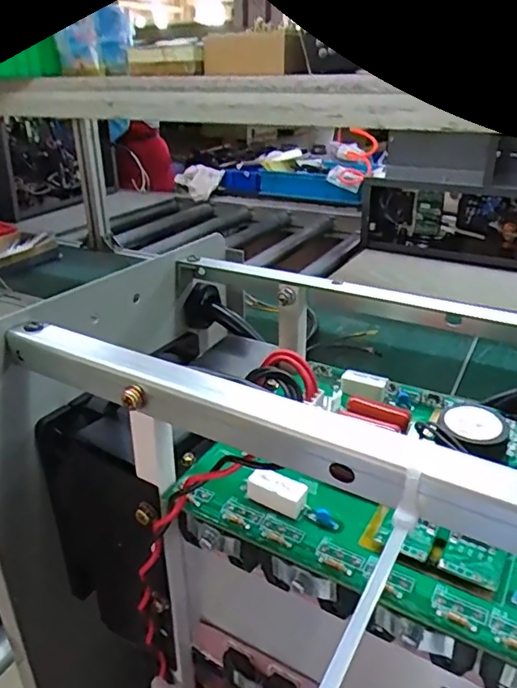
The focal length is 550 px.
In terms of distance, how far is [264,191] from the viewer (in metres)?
2.12

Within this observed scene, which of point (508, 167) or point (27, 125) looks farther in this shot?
point (27, 125)

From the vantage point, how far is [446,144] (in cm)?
129.3

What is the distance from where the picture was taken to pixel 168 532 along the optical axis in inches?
9.00

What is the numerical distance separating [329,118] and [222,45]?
0.754 ft

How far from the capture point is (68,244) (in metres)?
1.53

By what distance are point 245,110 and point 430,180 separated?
0.73 metres

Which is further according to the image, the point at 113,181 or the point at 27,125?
the point at 113,181

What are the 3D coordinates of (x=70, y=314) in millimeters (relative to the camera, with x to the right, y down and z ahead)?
(-90, -14, 265)

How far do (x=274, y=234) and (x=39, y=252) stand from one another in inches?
26.78

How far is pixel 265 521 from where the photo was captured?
0.662 feet

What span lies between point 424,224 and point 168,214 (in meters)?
1.07

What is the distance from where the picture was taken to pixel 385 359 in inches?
35.23

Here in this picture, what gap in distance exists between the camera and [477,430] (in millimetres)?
202

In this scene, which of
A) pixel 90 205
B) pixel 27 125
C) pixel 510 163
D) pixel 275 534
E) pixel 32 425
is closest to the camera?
pixel 275 534

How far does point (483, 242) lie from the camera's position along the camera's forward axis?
1398 millimetres

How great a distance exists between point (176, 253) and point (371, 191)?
1199 mm

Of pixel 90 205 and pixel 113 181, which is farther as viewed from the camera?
pixel 113 181

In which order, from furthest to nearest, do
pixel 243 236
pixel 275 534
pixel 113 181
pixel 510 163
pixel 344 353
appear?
pixel 113 181 → pixel 243 236 → pixel 510 163 → pixel 344 353 → pixel 275 534

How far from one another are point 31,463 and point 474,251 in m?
1.38

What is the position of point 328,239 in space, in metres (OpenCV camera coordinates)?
(0.236, -0.353, 1.855)

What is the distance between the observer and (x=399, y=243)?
4.859 ft

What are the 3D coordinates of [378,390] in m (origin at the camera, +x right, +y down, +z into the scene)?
(0.059, 0.023, 0.271)
